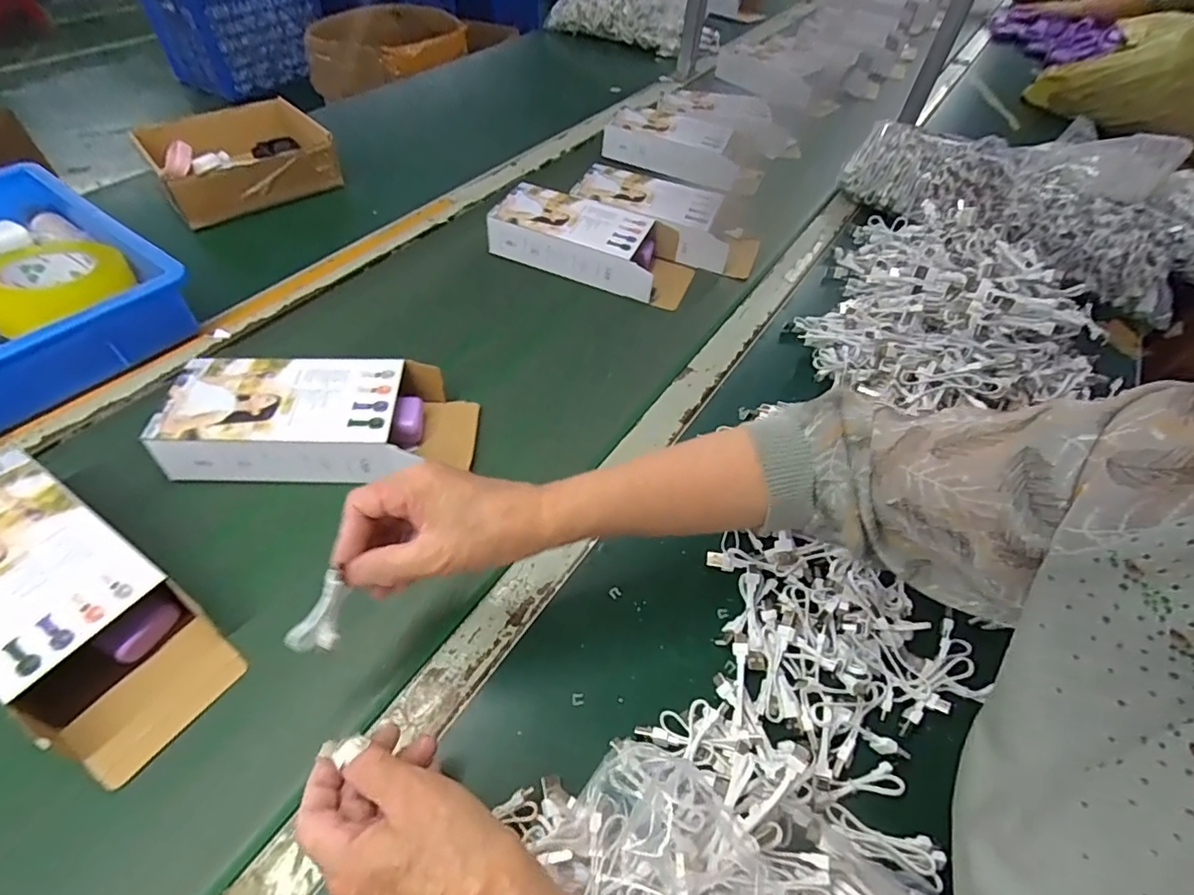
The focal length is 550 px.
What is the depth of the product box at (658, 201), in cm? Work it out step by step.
Edges: (571, 193), (758, 242)
True size: about 26.2 cm
Size in the image = sqrt((758 - 571)^2 + (242 - 193)^2) = 193 px
Distance = focal length * true size / size in the image = 550 * 26.2 / 193 = 74.7 cm
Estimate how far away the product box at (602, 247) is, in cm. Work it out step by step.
Edges: (488, 213), (693, 278)
True size: about 27.4 cm
Size in the image = sqrt((693 - 488)^2 + (278 - 213)^2) = 215 px
Distance = focal length * true size / size in the image = 550 * 27.4 / 215 = 70.1 cm
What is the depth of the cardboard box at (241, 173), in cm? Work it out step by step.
Edges: (161, 181), (331, 134)
True size: about 24.7 cm
Size in the image = sqrt((331 - 161)^2 + (181 - 134)^2) = 176 px
Distance = focal length * true size / size in the image = 550 * 24.7 / 176 = 77.2 cm
